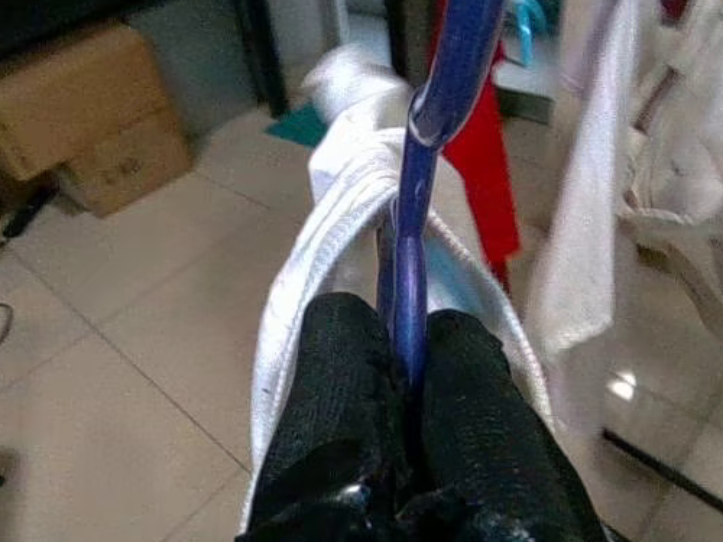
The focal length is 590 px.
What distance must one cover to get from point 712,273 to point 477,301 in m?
0.434

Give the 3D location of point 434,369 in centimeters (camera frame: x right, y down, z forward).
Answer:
(1.0, 1.3, 7.8)

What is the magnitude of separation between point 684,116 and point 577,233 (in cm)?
21.3

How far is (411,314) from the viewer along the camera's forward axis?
0.086 meters

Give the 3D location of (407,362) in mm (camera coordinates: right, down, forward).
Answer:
(6, 13, 81)

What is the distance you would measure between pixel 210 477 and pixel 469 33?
3.226ft

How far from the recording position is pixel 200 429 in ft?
3.337

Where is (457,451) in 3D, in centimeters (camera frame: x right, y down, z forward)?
(1.0, 1.9, 6.3)

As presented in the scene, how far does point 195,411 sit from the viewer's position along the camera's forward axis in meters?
1.048

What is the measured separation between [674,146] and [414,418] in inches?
21.44

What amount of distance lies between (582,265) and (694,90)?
0.758ft

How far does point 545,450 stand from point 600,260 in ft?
1.271

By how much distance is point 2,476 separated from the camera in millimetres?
1016

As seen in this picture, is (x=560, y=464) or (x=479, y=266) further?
(x=479, y=266)

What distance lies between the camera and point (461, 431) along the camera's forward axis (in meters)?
0.065

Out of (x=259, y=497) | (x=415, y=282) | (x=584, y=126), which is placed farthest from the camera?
(x=584, y=126)

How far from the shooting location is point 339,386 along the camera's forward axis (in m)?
0.067

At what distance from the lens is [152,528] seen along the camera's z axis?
894mm

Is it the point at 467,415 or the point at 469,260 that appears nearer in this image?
the point at 467,415

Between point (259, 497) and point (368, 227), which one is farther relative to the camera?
point (368, 227)

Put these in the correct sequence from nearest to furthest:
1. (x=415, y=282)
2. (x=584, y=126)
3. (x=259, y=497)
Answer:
(x=259, y=497) < (x=415, y=282) < (x=584, y=126)

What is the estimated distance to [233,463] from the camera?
3.133ft

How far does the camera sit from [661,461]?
862 millimetres
